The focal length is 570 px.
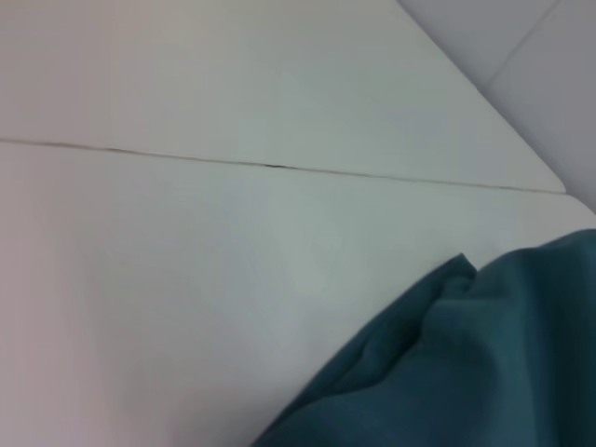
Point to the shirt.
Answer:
(484, 373)

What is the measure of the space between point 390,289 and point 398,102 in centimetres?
29.6

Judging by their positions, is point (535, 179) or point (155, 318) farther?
point (535, 179)

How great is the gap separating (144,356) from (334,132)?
282 millimetres

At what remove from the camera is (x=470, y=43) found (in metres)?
0.80

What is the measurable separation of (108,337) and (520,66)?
2.265 feet

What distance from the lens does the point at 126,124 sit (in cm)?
32.4

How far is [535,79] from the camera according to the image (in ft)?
2.41

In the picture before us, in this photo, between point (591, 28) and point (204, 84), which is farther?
point (591, 28)

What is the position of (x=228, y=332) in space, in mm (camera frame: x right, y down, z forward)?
(-29, 48, 256)

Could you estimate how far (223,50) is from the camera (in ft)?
1.50

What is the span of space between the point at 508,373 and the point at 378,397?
6.0cm

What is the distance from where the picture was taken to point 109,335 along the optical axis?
0.734 ft

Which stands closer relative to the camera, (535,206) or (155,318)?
(155,318)

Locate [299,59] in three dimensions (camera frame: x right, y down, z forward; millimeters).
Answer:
(7, -156, 528)

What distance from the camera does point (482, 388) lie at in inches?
9.58

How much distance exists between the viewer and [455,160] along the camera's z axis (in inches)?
21.89

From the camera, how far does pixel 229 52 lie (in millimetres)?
459
